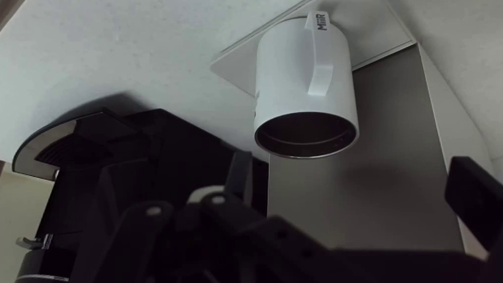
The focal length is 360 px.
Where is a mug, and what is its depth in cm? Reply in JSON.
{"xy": [286, 70], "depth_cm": 27.8}
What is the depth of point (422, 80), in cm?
31.7
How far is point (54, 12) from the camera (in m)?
0.34
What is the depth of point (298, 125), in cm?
32.2
